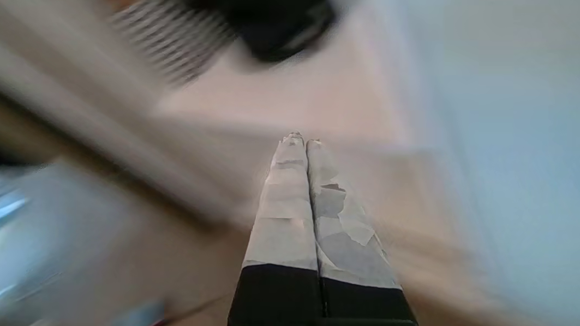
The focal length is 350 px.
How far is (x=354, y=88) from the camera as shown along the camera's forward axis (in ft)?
1.92

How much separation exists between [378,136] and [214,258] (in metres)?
0.94

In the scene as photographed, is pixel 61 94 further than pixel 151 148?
No

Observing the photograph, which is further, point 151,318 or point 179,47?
point 151,318

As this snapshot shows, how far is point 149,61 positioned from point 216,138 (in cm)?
29.0

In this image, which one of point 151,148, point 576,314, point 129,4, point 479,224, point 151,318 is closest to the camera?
point 479,224

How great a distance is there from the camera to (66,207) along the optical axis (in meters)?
2.06

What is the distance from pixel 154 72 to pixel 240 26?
31.9 cm

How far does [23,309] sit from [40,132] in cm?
143.1

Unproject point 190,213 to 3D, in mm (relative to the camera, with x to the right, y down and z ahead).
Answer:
(-342, 174, 1179)

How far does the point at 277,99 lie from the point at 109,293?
1275 mm

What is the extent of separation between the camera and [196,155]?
1.02 meters

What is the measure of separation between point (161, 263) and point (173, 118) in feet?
2.40

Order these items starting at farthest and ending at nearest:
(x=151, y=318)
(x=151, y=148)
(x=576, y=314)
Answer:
1. (x=151, y=318)
2. (x=151, y=148)
3. (x=576, y=314)

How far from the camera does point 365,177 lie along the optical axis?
3.449ft

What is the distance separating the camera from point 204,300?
1.19m

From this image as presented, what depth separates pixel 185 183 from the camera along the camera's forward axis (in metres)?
1.03

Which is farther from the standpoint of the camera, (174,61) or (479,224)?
(174,61)

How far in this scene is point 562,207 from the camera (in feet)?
1.10

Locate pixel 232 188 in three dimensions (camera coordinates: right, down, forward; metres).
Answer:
(-0.192, 0.083, 1.145)

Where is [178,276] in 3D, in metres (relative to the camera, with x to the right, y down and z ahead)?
(-0.424, 0.432, 1.303)

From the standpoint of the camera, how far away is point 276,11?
25.53 inches

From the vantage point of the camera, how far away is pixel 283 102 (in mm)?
658
